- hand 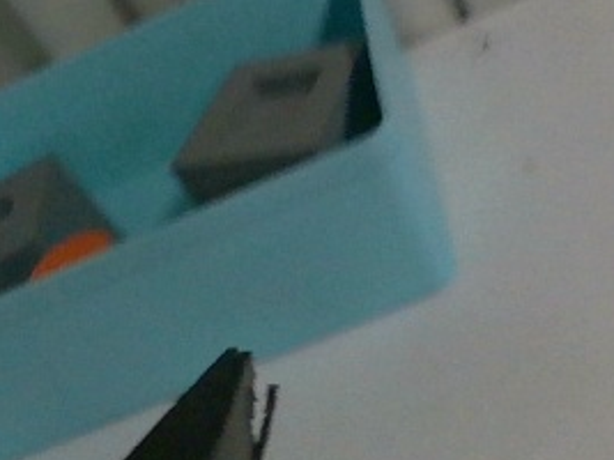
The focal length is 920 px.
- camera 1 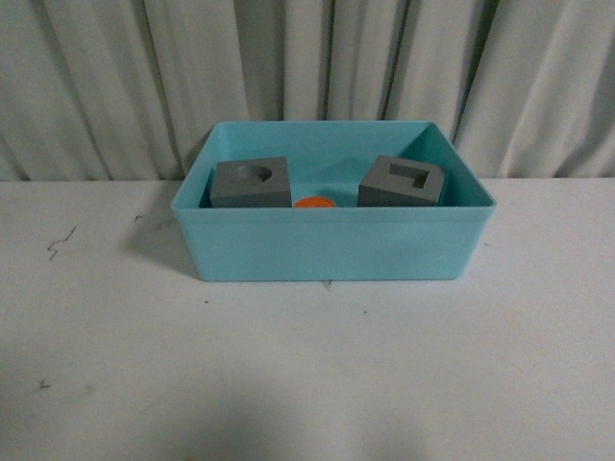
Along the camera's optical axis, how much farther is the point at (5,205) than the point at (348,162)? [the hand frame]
15.4 centimeters

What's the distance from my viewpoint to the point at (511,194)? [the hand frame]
43.0 centimeters

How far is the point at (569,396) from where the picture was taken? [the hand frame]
34.9 centimeters

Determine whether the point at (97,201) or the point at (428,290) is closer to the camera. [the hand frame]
The point at (428,290)

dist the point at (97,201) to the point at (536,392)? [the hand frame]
32.3 centimeters

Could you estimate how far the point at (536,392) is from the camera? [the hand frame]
35.7 centimeters

